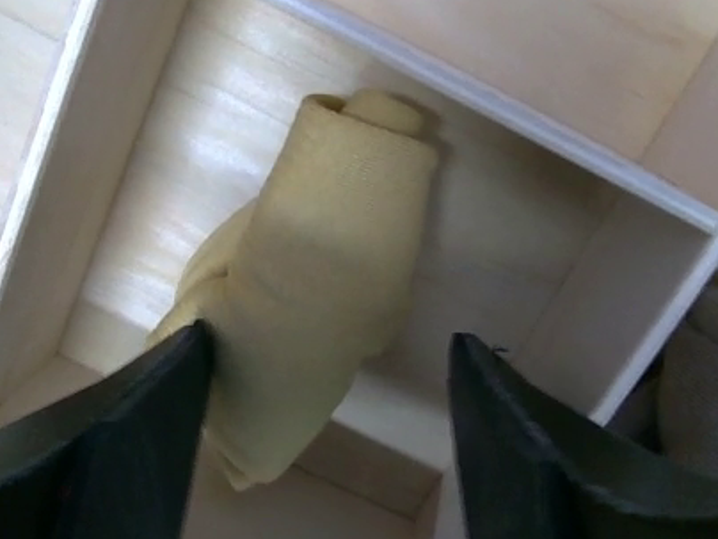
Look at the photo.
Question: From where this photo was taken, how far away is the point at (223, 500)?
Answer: About 16.1 centimetres

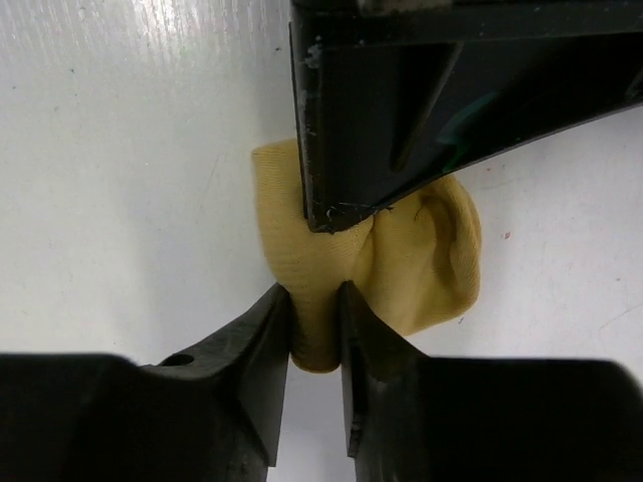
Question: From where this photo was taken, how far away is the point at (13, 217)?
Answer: About 13.4 centimetres

